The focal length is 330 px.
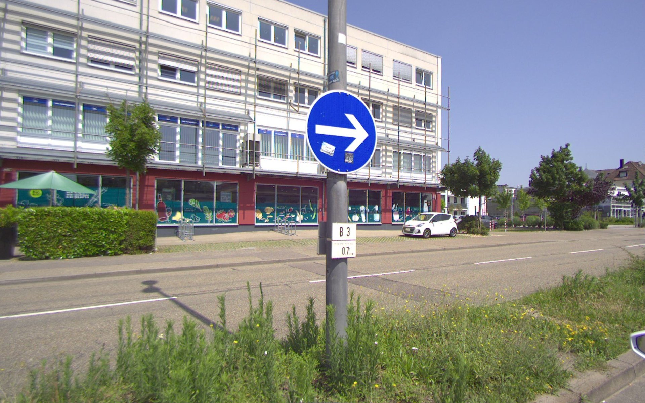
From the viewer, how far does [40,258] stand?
9969mm

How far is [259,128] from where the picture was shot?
20.3 metres

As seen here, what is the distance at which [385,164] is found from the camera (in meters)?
2.43

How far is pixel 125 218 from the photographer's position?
1119 cm

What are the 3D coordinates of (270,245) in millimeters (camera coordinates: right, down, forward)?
(-2279, 1664, 13862)

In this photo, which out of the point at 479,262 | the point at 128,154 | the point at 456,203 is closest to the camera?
the point at 479,262

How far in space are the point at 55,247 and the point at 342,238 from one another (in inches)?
446

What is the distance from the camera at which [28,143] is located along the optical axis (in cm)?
1474

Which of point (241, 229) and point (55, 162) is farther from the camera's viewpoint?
point (241, 229)

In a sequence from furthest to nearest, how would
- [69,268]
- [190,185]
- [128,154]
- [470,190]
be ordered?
[470,190], [190,185], [128,154], [69,268]

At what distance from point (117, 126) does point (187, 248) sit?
479 cm

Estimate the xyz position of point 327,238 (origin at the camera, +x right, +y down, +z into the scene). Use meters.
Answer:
(0.11, 1.68, 16.48)

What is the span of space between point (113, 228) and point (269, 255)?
5277 mm

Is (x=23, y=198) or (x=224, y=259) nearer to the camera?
(x=224, y=259)

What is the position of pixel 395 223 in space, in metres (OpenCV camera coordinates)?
(5.49, 1.44, 25.73)

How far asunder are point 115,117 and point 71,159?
14.2ft

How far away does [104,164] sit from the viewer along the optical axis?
52.8 feet

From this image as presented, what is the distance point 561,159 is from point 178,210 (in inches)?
1213

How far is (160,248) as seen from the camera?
12.3 metres

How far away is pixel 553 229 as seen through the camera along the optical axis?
82.4 ft

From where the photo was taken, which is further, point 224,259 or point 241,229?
point 241,229

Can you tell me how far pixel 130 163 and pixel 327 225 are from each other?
13129 mm

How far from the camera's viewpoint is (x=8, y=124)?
44.3 ft
